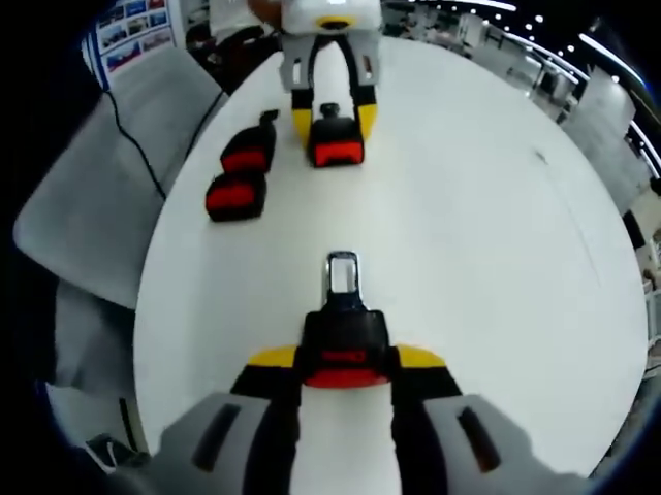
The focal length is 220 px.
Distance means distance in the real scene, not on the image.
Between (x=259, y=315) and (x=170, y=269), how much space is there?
0.340 ft

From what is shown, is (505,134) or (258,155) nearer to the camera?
(258,155)

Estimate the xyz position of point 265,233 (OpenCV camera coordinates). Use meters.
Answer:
(-0.059, -0.015, 0.173)

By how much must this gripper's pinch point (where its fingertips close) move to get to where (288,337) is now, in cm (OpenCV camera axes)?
(-3.7, -0.4, 1.1)

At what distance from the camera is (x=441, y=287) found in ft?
0.498

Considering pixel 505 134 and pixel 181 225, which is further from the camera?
pixel 505 134

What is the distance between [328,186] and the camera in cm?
19.6

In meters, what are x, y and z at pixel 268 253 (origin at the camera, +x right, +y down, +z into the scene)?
(-0.055, 0.001, 0.166)

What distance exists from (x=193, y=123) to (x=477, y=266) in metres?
0.450

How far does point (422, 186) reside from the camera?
0.649ft

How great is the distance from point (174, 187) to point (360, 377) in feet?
0.929

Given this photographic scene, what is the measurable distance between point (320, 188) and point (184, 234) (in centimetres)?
14.2

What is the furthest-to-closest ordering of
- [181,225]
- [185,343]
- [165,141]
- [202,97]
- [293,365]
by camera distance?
1. [202,97]
2. [165,141]
3. [181,225]
4. [185,343]
5. [293,365]

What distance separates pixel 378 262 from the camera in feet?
0.530

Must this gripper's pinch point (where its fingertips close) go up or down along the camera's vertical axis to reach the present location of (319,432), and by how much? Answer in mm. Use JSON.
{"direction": "down", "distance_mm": 57}

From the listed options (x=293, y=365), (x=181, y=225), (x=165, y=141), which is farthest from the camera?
(x=165, y=141)

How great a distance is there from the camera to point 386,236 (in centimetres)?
17.2

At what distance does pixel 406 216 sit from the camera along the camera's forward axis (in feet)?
0.593

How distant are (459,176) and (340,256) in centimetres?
16.8

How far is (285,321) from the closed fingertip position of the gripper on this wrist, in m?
0.046

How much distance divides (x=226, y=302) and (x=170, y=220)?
0.414 feet

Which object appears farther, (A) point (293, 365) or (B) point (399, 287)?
(B) point (399, 287)

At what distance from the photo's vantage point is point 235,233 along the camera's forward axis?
17.4 centimetres

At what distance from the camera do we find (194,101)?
0.256 meters

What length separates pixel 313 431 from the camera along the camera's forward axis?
0.107m

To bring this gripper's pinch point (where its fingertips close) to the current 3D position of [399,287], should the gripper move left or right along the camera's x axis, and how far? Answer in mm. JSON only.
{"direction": "right", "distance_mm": 41}

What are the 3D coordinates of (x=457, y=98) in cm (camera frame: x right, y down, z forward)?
(25.8, -33.4, 33.2)
